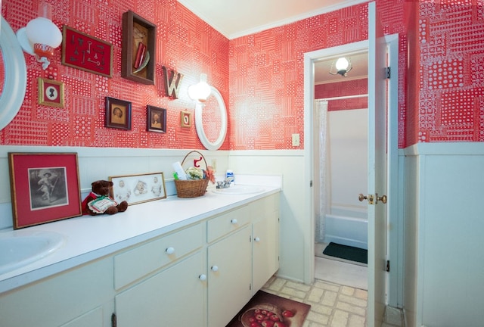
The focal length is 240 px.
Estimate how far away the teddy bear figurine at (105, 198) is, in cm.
126.7
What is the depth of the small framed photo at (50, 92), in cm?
118.7
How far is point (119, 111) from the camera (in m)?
1.486
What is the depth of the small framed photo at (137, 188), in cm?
156.1
